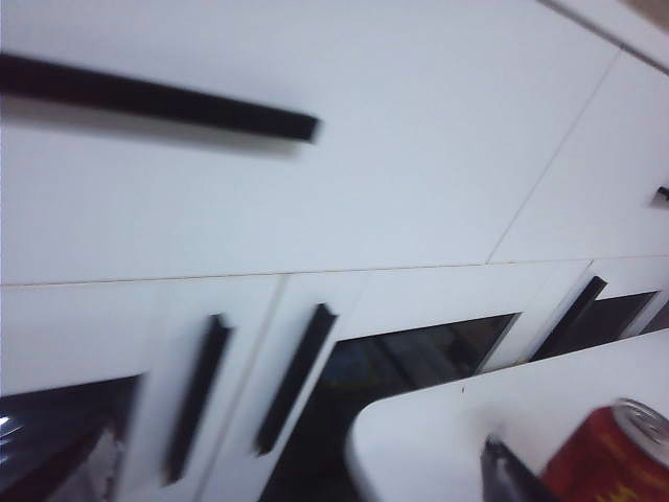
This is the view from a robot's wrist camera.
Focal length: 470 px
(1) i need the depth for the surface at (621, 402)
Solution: The camera is 300 millimeters from the surface at (621, 402).
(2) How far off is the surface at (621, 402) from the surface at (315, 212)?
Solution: It's about 226 millimeters.
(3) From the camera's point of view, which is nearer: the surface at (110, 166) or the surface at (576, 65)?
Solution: Pretty sure it's the surface at (110, 166).
